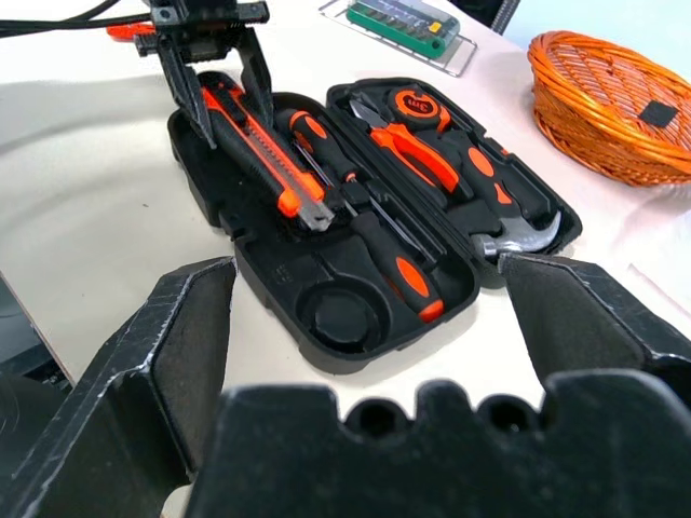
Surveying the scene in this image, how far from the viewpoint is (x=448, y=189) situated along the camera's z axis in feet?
1.187

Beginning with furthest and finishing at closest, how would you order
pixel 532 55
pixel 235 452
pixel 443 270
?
pixel 532 55, pixel 443 270, pixel 235 452

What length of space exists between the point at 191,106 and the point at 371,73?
0.285 m

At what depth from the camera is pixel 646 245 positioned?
41.7cm

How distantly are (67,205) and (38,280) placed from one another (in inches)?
2.36

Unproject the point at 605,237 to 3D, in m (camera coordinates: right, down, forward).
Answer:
(0.258, -0.020, 0.409)

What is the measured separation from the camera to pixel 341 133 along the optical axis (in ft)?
1.201

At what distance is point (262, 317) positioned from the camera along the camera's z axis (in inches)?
10.40

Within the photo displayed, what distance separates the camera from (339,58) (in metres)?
0.505

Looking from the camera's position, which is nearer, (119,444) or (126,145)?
(119,444)

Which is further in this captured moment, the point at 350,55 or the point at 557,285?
the point at 350,55

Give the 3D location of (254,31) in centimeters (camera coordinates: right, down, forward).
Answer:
(-5.9, -15.5, 28.8)

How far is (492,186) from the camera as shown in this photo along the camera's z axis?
14.57 inches

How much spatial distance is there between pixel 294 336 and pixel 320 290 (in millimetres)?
34

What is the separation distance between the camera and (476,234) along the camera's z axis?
329 mm

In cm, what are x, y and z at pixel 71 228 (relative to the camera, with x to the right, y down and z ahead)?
(-17.3, -1.9, 26.9)

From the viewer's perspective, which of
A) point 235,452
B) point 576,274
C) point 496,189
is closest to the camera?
point 235,452

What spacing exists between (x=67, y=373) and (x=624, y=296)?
246mm

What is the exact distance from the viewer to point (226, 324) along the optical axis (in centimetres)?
10.0

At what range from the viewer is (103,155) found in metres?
0.312

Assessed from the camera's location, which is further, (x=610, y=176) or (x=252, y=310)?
(x=610, y=176)

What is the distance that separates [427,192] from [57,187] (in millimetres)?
267

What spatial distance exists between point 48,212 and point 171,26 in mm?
142
